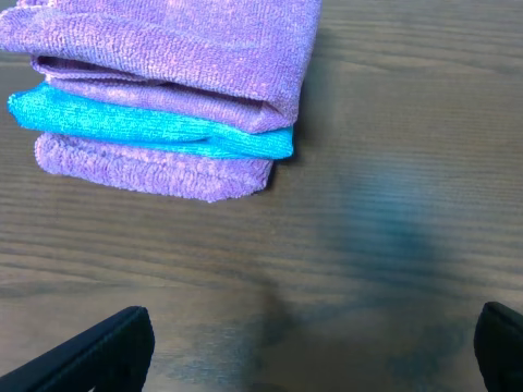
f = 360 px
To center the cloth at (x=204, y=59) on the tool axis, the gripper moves 47 millimeters left and 58 millimeters up.
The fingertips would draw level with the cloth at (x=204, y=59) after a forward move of 102 millimeters.
